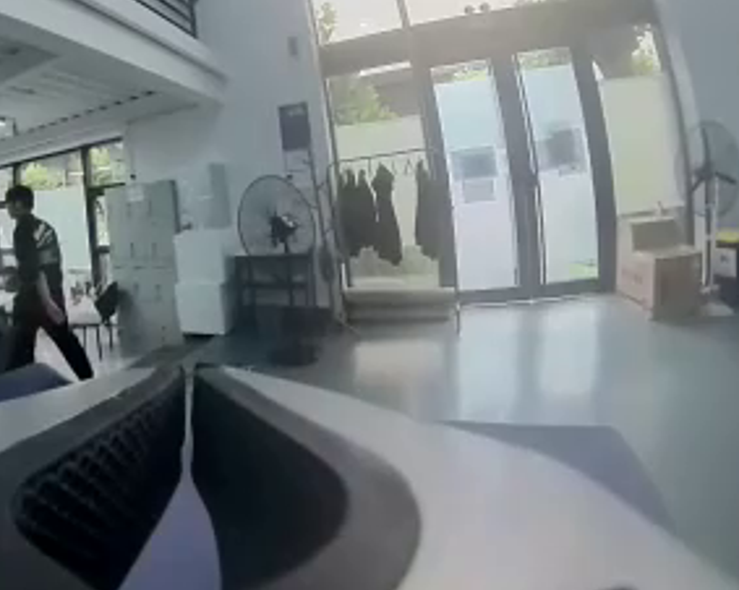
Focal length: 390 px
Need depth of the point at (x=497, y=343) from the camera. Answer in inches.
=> Around 132.9 in
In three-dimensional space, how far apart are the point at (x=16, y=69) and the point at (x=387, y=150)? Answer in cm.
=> Around 337.0 cm
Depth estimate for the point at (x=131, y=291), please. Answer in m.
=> Around 3.661 m
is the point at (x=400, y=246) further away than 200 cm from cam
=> Yes
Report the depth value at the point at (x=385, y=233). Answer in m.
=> Around 3.625 m
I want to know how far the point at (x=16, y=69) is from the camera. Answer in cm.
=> Around 164.3 cm
